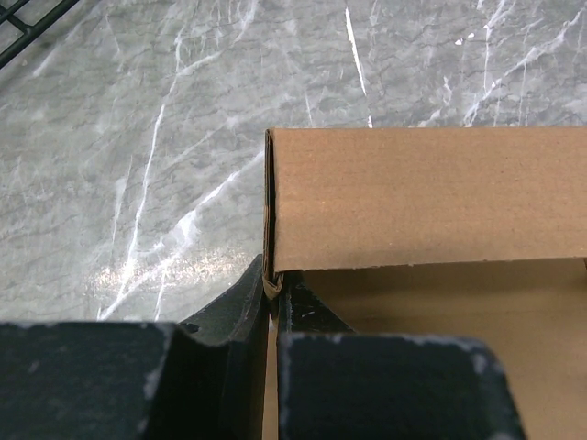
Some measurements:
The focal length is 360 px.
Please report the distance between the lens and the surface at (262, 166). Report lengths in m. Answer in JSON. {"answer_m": 0.206}
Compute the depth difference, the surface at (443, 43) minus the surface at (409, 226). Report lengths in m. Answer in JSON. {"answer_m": 0.126}
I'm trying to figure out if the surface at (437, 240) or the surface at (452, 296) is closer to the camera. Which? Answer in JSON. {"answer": "surface at (437, 240)"}
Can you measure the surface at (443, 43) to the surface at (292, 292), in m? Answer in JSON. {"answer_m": 0.210}
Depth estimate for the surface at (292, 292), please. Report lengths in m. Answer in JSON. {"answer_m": 0.101}
